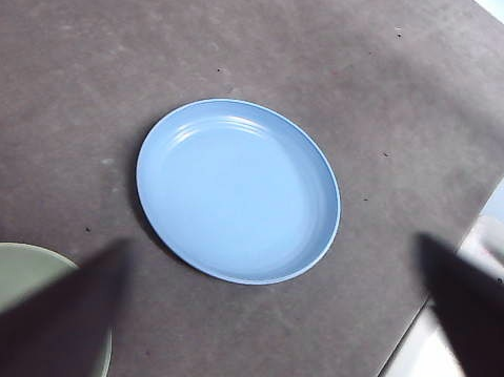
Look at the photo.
(1) In the direction the gripper is pointing, how far off is the blue plate @ 239,190 in inches?
Solution: 12.4 inches
(2) Is the blue plate @ 239,190 to your left, gripper-wise?
Solution: yes
